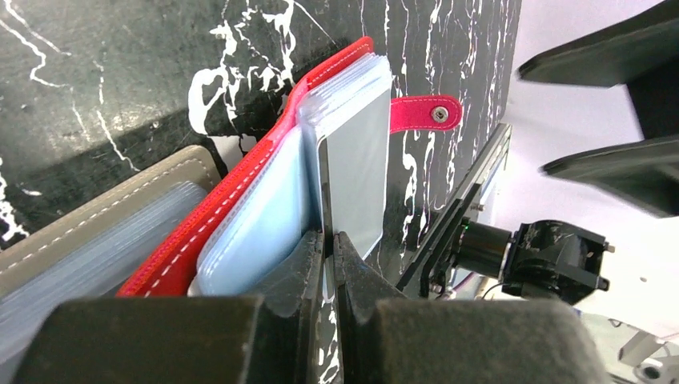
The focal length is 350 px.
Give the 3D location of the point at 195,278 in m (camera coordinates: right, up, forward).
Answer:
(-0.032, -0.020, 0.081)

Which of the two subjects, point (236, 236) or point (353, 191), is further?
point (353, 191)

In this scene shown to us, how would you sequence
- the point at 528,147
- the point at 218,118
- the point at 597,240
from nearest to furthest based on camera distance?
1. the point at 218,118
2. the point at 597,240
3. the point at 528,147

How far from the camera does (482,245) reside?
411 millimetres

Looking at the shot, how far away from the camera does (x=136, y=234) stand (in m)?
0.087

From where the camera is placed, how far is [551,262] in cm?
35.5

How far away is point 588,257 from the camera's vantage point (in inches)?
14.31

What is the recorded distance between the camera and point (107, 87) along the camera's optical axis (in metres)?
0.085

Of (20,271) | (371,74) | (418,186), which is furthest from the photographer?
(418,186)

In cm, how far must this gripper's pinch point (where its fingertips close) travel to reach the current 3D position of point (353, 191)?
2.2

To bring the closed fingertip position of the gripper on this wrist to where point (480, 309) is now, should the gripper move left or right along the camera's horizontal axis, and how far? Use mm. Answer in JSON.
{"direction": "right", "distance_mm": 16}

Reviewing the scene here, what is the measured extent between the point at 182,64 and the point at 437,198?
296mm

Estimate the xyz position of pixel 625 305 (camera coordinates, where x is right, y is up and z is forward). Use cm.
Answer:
(29.1, -10.9, 34.0)

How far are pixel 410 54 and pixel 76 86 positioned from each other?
192mm

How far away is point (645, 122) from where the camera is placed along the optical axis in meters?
0.173

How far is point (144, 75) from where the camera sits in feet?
0.302

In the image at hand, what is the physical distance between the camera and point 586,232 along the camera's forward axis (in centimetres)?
37.4

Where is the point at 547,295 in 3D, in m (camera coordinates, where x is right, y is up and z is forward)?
(0.226, -0.106, 0.362)

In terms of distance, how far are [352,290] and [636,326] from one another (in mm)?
415

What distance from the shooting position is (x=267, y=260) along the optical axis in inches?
4.26

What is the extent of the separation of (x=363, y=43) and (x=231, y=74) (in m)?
0.067

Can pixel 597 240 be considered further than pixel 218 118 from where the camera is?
Yes

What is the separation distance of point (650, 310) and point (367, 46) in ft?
1.265

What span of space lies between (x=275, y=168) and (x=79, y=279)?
5.5 centimetres

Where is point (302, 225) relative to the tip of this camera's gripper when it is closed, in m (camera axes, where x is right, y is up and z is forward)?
(-0.009, 0.007, -0.021)

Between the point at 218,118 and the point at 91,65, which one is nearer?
the point at 91,65

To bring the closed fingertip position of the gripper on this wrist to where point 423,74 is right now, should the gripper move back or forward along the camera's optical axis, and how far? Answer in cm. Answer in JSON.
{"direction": "forward", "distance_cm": 9.9}
